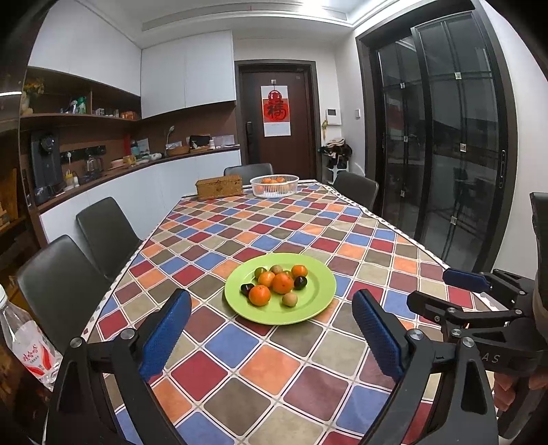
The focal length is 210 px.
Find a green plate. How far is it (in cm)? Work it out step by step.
Position in the image: (318, 292)
Edges: (224, 289), (335, 289)
Size in pixels = 335 - 224 = 111 px
Real size: about 21.7 cm
Depth = focal length * real size / size in pixels = 210 * 21.7 / 111 = 41.1 cm
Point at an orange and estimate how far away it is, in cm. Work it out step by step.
Position in the image: (259, 295)
Edges: (250, 290), (268, 300)
Size in pixels = sqrt((268 - 250)^2 + (300 - 290)^2) = 21 px
Real size: about 3.8 cm
Depth = focal length * real size / size in pixels = 210 * 3.8 / 21 = 38.0 cm
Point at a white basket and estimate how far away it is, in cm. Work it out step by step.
Position in the image: (280, 189)
Edges: (252, 186), (297, 185)
Size in pixels = sqrt((297 - 252)^2 + (186 - 185)^2) = 45 px
Real size: about 23.4 cm
Depth = focal length * real size / size in pixels = 210 * 23.4 / 45 = 109.2 cm
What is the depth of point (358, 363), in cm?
24.8
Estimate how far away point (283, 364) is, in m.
0.265
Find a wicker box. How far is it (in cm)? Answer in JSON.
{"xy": [225, 186], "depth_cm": 111.1}
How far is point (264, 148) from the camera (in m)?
2.478
